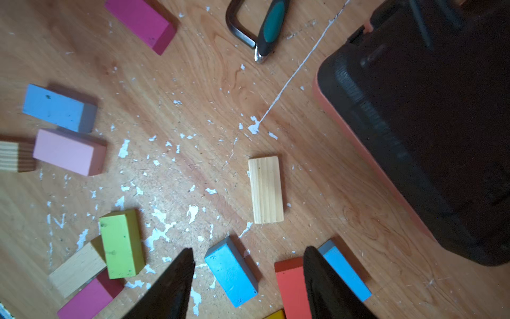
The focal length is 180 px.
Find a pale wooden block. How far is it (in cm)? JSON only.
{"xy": [264, 190], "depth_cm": 17.5}
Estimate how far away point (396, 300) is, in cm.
18.8
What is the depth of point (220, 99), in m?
0.186
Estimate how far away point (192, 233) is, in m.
0.195
